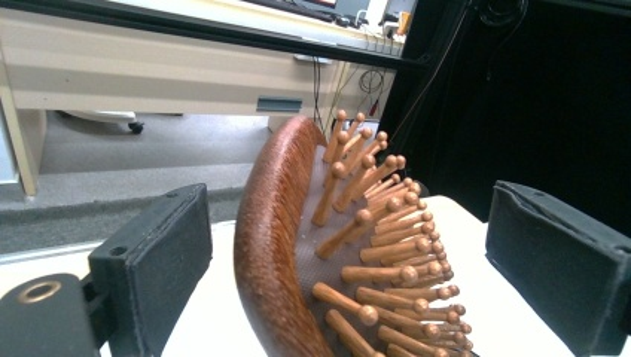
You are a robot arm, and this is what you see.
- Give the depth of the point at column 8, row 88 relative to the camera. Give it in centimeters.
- approx. 94.4 cm
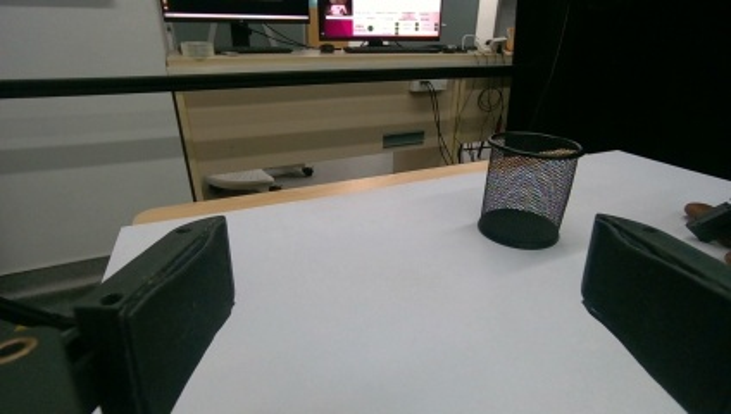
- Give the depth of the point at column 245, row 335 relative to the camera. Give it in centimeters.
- approx. 26.2 cm
